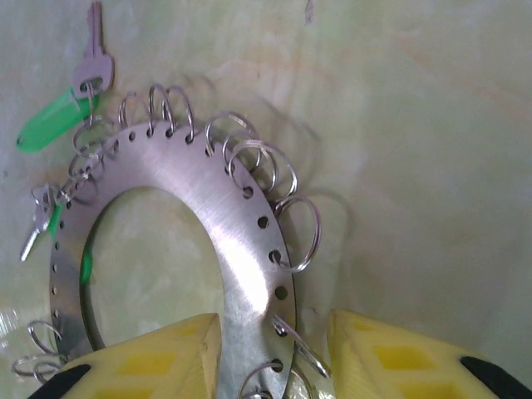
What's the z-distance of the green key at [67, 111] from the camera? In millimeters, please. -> 159 millimeters.
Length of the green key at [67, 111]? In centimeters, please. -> 4.1 centimeters.
